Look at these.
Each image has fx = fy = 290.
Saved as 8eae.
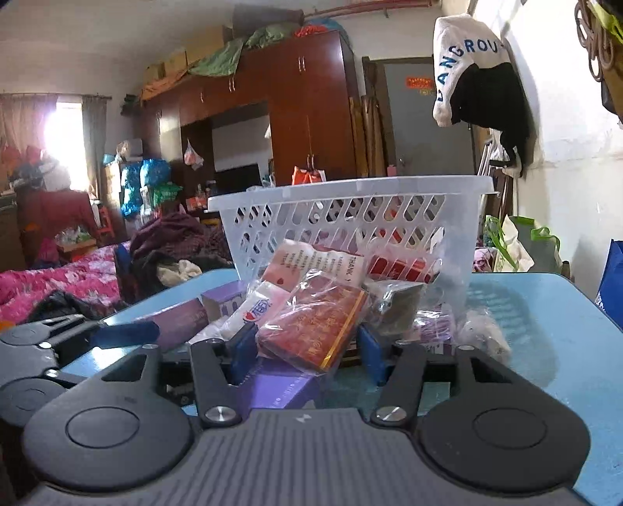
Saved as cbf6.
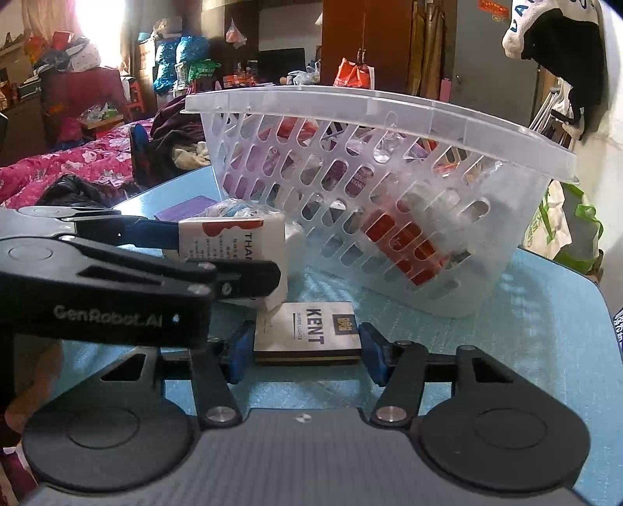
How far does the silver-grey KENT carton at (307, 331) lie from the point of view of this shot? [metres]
Roughly 0.14 m.
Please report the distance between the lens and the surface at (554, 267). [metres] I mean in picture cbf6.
Roughly 0.23 m.
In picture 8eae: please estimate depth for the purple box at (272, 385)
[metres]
Roughly 0.12 m.
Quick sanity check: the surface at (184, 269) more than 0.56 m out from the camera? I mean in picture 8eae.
Yes.
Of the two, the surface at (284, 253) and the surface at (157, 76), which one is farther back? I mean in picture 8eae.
The surface at (157, 76).
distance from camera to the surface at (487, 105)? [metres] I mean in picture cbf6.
Roughly 1.88 m.
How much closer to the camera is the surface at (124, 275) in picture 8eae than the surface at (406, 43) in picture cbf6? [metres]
0.74 m.
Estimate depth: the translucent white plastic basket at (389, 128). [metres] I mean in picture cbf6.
Roughly 0.12 m.
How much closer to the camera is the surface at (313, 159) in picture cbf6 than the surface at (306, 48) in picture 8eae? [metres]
2.04 m.
